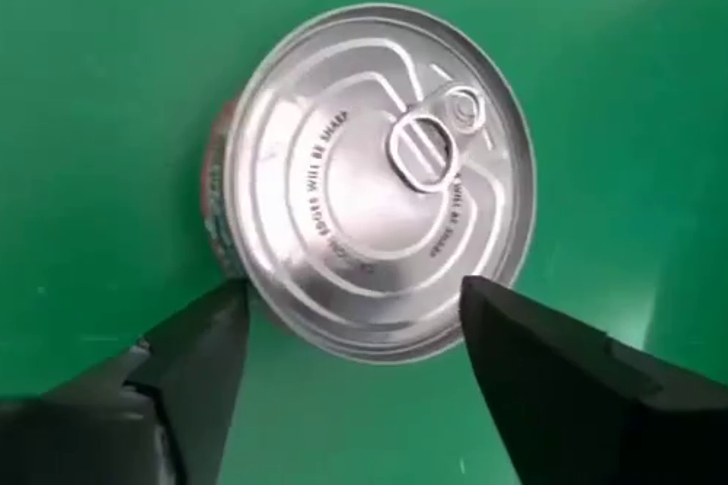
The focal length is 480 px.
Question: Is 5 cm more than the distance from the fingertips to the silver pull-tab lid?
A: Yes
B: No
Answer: A: Yes

